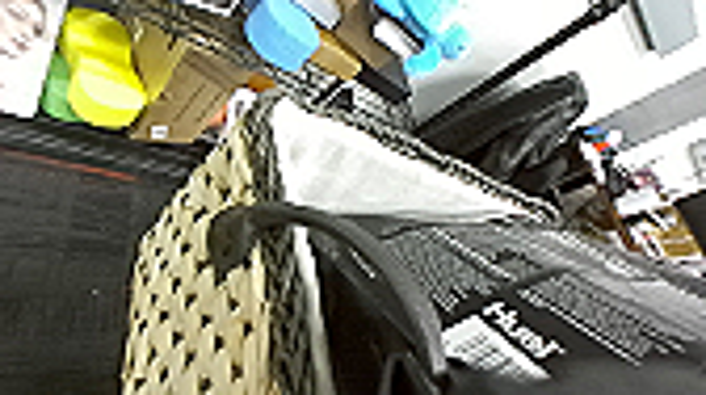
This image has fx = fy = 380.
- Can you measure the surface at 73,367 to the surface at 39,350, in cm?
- approximately 4.7 cm
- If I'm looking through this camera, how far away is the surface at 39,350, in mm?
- approximately 495 mm
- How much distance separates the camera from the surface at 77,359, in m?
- approximately 0.515 m
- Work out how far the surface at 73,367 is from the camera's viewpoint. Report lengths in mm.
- approximately 507 mm
